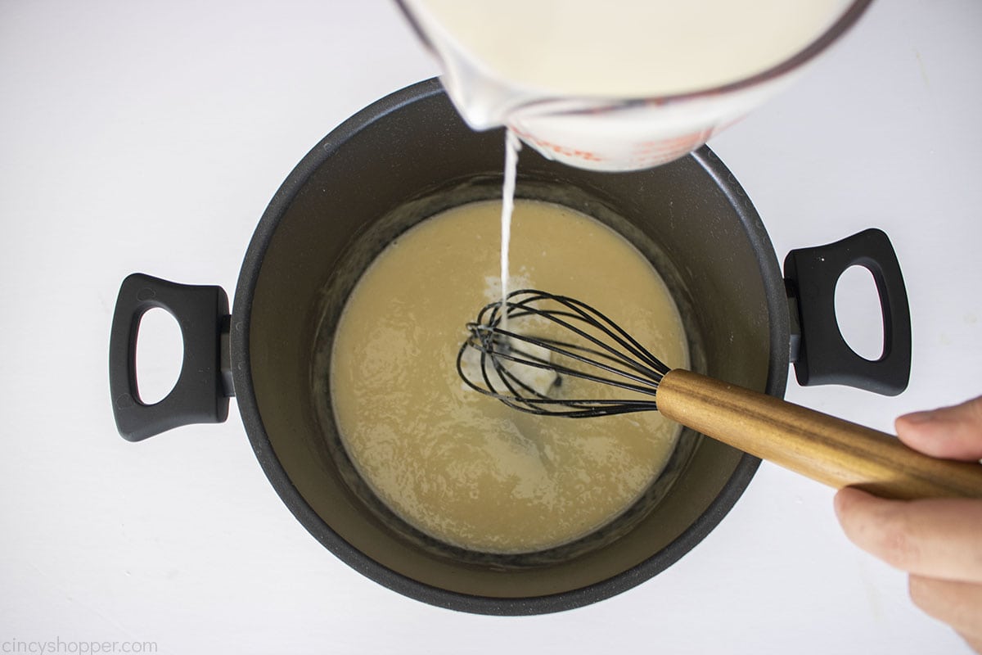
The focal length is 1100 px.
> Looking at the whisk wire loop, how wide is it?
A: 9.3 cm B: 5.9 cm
B
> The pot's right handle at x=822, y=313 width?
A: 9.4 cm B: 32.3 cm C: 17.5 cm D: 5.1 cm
D
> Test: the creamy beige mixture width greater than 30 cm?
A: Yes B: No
B
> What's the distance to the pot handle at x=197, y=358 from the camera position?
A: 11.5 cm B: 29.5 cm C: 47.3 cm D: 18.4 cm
C
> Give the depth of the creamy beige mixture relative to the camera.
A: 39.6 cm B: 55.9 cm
B
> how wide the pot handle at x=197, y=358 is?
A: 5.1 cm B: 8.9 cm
A
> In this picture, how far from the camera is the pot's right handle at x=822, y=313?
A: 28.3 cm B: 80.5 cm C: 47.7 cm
C
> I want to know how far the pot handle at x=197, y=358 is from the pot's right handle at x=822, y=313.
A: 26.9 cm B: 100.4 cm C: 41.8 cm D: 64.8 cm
A
